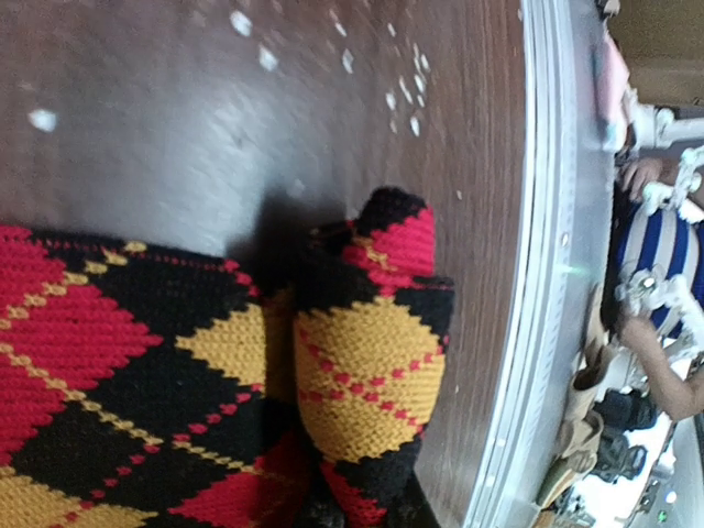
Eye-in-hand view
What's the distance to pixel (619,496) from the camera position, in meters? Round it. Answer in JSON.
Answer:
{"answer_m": 1.98}
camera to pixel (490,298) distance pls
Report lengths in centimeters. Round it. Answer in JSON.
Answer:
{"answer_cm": 17}
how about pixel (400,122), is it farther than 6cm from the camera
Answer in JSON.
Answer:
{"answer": true}
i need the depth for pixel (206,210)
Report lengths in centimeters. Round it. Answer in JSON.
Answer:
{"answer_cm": 6}
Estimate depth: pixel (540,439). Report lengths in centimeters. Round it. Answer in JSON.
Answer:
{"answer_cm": 35}
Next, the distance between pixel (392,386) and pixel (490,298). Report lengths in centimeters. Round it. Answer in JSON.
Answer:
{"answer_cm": 12}
